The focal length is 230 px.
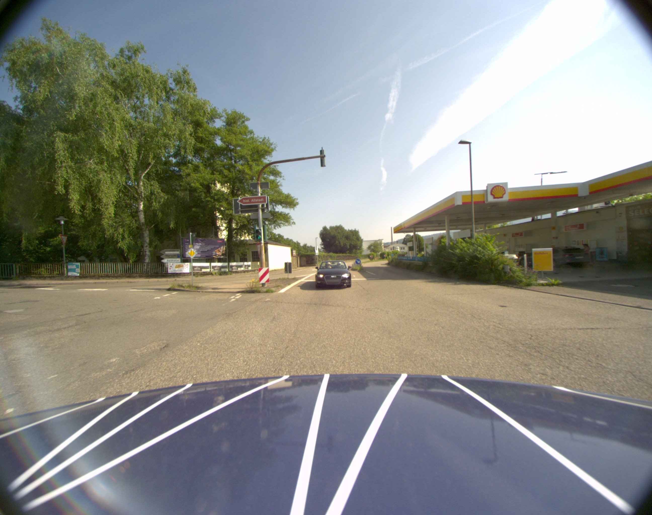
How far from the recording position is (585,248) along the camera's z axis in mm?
16036

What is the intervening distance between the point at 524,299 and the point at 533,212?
15.5m

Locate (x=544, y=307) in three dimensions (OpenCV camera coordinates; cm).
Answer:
(672, 145, 709)

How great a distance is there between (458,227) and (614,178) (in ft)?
52.3

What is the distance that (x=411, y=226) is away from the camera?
25.0m

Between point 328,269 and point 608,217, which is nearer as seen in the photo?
point 328,269

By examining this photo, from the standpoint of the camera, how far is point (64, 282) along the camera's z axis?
48.3 feet

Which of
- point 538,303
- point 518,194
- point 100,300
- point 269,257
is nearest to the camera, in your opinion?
point 538,303

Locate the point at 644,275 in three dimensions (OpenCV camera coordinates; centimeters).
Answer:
(1687, 81, 1218)

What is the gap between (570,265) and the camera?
51.0 feet

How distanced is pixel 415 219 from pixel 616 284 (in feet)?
47.3

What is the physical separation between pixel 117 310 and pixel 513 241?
107 feet

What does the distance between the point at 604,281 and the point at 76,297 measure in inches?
959

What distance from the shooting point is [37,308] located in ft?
25.5

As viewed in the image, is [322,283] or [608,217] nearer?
[322,283]

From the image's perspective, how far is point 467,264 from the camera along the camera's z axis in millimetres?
12781

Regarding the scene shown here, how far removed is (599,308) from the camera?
673 centimetres

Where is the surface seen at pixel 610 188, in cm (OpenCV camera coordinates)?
(1560, -392, 1261)

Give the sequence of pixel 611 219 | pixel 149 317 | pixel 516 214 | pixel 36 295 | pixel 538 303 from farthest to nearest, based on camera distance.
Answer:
pixel 516 214
pixel 611 219
pixel 36 295
pixel 538 303
pixel 149 317

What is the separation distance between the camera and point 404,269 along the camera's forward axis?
26321 mm

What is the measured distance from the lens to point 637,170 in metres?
11.5

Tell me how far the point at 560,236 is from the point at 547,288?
1462 cm

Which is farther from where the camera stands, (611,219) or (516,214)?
(516,214)
